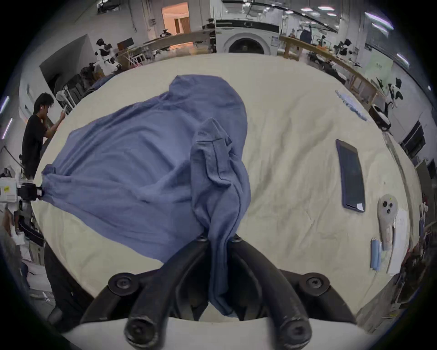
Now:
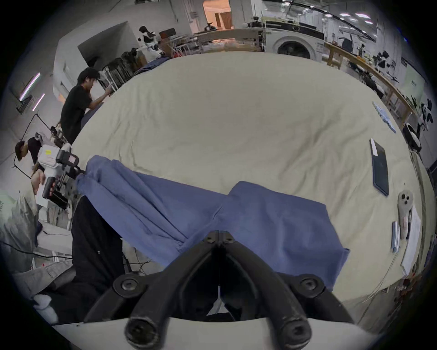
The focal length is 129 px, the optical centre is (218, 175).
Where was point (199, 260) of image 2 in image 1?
on the gripper
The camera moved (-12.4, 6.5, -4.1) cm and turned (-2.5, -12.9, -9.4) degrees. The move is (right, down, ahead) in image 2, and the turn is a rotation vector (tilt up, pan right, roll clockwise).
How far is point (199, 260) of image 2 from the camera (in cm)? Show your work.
Same point in image 1: it moves with the camera, so can't triangulate
Depth ~ 6.8 cm
